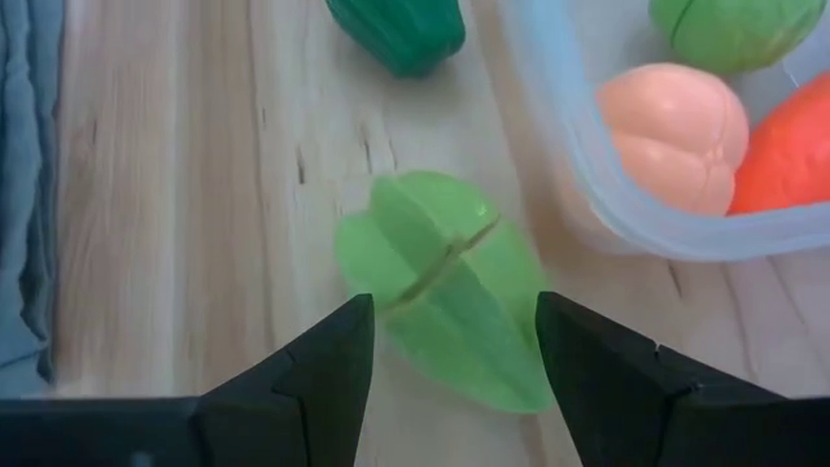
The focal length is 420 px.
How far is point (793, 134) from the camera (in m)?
0.125
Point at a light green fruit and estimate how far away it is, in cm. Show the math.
Pixel: (433, 253)
Endpoints: (403, 352), (521, 234)
Size in pixels = √((521 − 403)² + (352 − 234)²) = 167 px
Physical size ≈ 4.7 cm
Depth = focal length × physical size / size in pixels = 420 × 4.7 / 167 = 11.8 cm
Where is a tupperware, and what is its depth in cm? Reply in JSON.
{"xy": [580, 39], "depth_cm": 18.1}
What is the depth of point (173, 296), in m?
0.150
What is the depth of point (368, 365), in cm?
9.5
